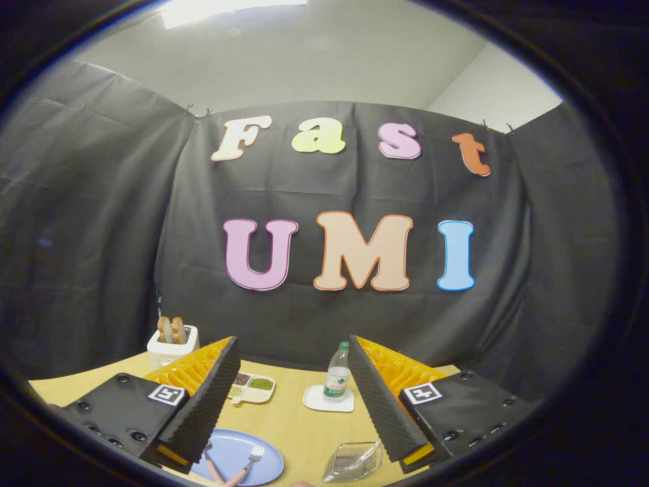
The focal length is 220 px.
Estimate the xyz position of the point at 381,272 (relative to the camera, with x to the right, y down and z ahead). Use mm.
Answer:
(206, 118, 768)

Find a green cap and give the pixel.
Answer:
(345, 345)

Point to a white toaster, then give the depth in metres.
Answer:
(172, 346), 0.400 metres

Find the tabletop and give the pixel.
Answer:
(295,419)

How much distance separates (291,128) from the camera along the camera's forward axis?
0.935 m

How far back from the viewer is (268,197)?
0.878 m

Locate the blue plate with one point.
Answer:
[261, 463]

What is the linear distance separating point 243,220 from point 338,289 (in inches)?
19.25

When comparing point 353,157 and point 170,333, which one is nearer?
point 170,333

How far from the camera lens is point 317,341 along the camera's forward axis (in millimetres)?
750

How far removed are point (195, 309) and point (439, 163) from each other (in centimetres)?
129.9

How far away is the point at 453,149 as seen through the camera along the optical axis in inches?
32.19

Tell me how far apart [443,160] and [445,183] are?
136mm

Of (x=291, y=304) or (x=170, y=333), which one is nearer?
(x=170, y=333)

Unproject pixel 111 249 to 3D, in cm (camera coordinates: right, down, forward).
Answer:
(-94.2, 1.9, 64.5)

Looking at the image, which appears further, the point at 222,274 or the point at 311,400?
the point at 222,274

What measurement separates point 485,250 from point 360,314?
58.2 cm

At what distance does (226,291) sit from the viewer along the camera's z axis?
2.690 feet

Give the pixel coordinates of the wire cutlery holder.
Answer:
(353, 461)

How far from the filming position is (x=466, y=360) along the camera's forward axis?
2.076 ft

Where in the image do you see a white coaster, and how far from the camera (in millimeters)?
(329, 400), 448 millimeters

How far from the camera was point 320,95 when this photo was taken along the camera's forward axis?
1475 mm

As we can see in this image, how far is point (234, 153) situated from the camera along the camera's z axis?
3.125ft
